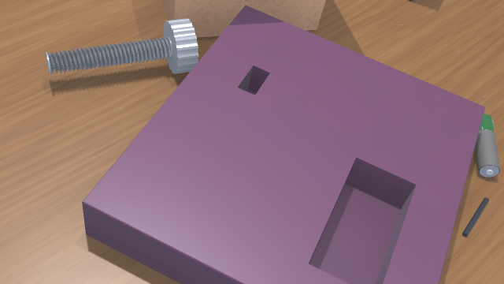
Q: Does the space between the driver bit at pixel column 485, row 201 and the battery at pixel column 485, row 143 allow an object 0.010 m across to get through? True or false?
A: True
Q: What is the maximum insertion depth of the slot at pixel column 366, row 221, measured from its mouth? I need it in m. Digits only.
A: 0.024
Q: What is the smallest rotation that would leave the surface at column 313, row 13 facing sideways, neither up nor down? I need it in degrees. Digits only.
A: 0
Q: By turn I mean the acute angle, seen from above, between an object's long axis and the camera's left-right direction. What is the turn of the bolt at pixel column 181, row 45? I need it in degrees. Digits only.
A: 21
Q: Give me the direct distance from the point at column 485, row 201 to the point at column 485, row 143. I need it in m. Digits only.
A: 0.045
